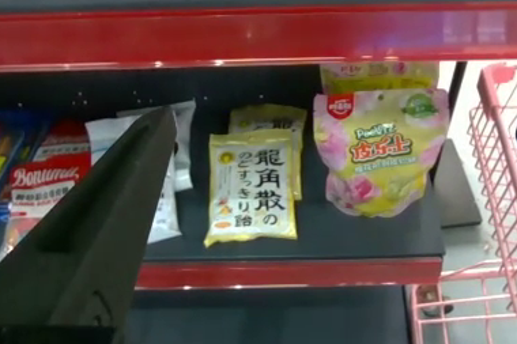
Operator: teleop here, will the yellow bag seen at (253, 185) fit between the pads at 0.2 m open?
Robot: yep
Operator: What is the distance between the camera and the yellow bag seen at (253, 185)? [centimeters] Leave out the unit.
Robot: 69.6
